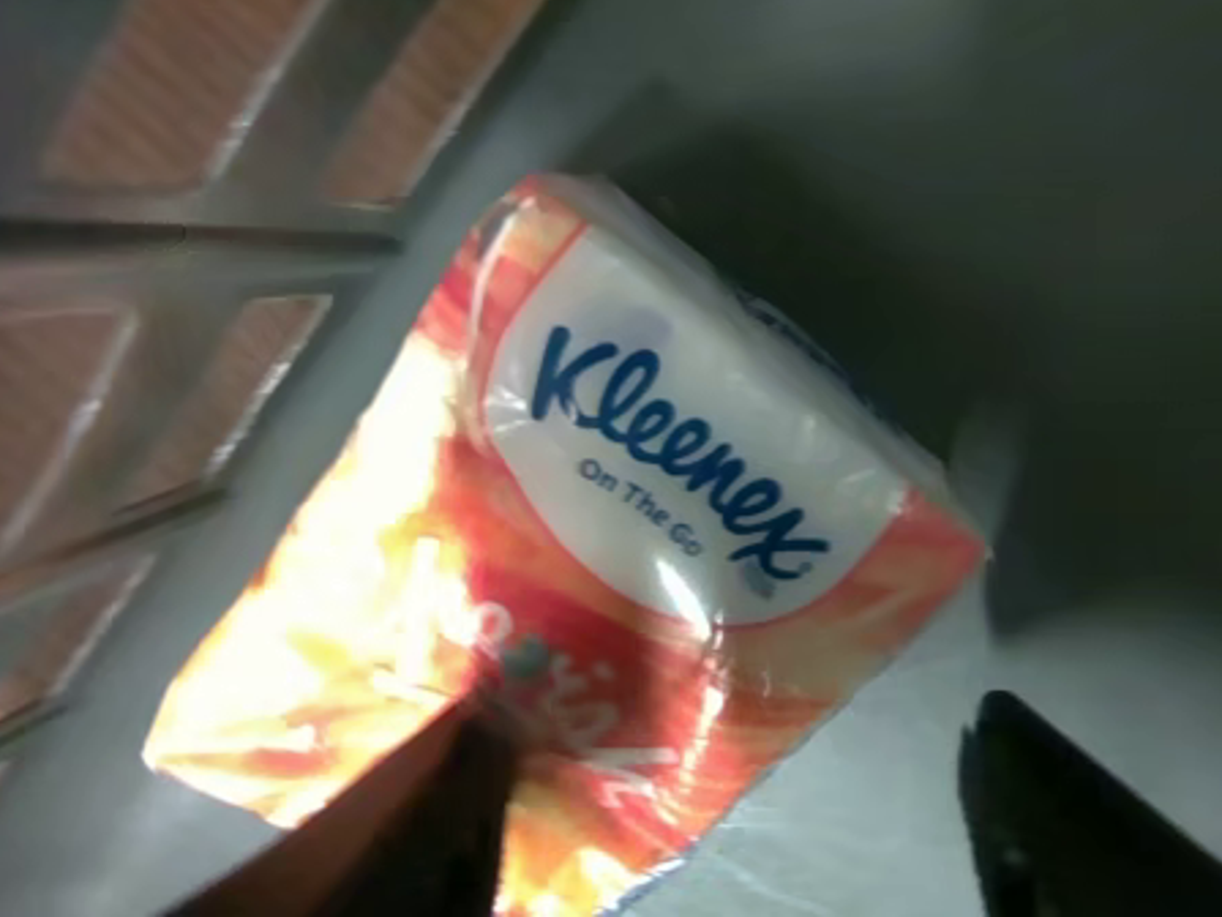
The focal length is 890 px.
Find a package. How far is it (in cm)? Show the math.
Position in the image: (623, 522)
Endpoints: (345, 452), (792, 747)
Span in the image = √((792 - 345)² + (747 - 452)²) = 536 px
Actual span ≈ 4.9 cm
Distance = focal length · actual span / span in the image = 890 · 4.9 / 536 = 8.1 cm
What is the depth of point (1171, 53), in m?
0.091
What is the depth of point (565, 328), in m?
0.073
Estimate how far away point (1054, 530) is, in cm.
10.5
